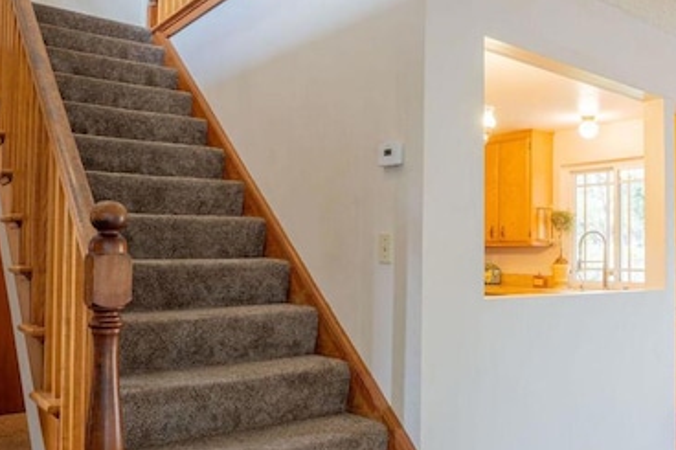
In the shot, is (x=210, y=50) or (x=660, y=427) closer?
(x=660, y=427)

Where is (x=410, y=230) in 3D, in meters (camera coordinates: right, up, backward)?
(0.27, -0.02, -2.27)

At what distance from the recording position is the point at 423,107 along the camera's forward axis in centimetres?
225

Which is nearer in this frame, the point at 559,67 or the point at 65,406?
the point at 65,406

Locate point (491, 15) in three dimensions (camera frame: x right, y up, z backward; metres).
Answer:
(0.61, 0.83, -2.47)

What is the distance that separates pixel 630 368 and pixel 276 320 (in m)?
1.77

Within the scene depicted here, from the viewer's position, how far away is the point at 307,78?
2962 mm

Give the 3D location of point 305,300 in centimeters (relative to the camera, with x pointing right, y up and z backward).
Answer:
(-13, -34, -290)

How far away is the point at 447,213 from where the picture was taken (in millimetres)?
2300

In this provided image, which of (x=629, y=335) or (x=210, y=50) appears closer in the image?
(x=629, y=335)

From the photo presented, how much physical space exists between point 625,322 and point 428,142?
1535 millimetres

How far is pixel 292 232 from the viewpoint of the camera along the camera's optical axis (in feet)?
10.1

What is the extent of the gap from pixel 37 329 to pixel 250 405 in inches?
28.9

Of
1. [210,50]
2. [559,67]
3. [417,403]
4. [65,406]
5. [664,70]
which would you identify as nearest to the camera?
[65,406]

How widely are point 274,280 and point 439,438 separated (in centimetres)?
111

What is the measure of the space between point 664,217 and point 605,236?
2.34m

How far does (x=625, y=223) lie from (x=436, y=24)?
381cm

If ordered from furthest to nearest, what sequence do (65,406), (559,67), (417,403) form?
(559,67) → (417,403) → (65,406)

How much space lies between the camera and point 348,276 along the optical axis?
265 centimetres

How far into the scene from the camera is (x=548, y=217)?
5730 millimetres

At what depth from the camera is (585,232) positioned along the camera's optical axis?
220 inches

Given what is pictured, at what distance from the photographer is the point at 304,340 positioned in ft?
9.01

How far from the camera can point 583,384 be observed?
2.77 m
